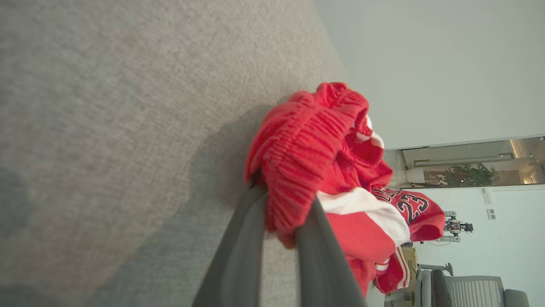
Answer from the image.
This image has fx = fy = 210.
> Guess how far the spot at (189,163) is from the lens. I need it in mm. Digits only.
90
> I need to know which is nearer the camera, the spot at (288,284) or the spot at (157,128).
spot at (157,128)
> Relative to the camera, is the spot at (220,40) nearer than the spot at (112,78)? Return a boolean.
False
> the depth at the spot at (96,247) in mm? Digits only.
64
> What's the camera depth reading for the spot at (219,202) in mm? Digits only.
101
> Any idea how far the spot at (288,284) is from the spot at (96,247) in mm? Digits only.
121
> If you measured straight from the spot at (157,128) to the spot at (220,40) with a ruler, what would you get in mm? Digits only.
58
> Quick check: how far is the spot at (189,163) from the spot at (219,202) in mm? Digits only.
25
